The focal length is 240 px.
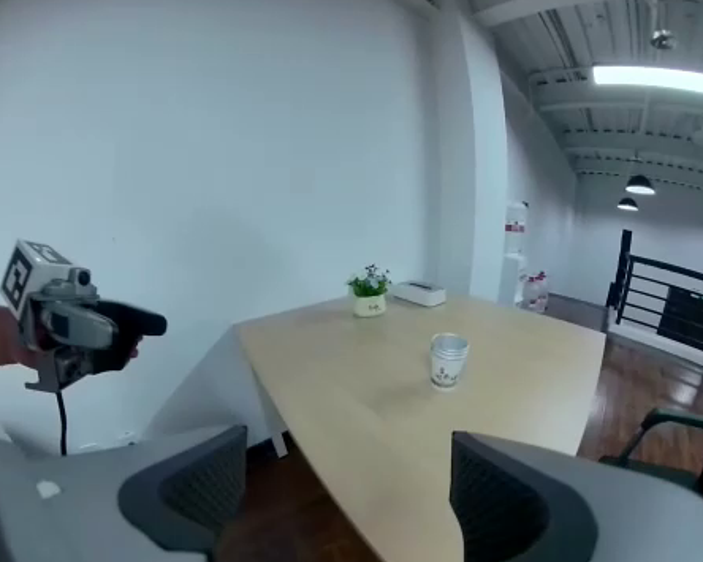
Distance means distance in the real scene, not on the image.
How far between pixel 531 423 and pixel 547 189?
4133mm

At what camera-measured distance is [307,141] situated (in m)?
0.976

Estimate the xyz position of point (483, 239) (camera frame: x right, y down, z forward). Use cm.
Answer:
(86.2, -28.6, 147.4)

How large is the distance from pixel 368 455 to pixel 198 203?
0.932 meters

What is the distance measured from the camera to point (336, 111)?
1024 mm

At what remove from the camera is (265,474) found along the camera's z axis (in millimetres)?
939

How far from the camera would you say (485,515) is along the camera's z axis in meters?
0.052

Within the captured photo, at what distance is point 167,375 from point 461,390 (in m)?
1.037

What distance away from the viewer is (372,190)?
1209mm

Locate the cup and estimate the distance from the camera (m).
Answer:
(450, 358), 0.451 m

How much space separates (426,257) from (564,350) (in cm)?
103.5

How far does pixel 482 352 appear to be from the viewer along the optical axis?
0.614 m

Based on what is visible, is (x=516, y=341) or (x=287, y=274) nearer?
(x=516, y=341)

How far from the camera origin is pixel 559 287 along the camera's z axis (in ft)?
13.280

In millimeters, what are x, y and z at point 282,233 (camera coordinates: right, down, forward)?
(-285, -202, 980)

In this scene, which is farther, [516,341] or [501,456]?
[516,341]

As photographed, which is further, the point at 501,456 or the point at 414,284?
the point at 414,284

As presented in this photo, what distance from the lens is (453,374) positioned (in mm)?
460
